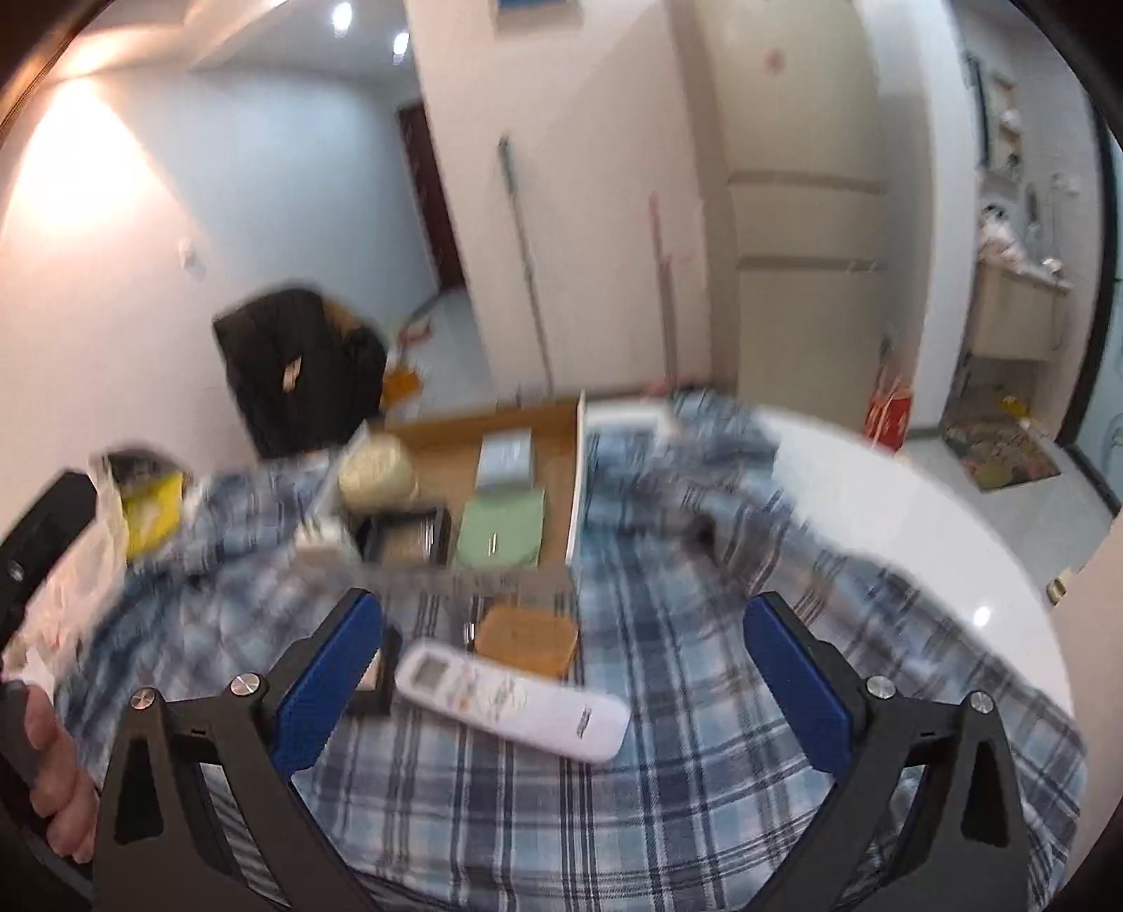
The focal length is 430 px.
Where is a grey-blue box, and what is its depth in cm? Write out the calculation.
Position in the image: (504, 460)
Endpoints: (478, 464), (534, 457)
Size in pixels = sqrt((534 - 478)^2 + (464 - 457)^2) = 56 px
Actual size ≈ 5.0 cm
Depth = focal length * actual size / size in pixels = 430 * 5.0 / 56 = 38.4 cm
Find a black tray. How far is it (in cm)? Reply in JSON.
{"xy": [404, 537], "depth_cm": 35.7}
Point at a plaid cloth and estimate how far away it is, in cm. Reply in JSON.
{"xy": [702, 702], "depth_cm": 21.1}
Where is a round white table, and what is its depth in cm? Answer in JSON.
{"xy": [913, 520], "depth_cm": 27.3}
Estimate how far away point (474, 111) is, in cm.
116.1
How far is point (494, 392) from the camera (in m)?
2.150
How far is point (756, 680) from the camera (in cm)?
21.2
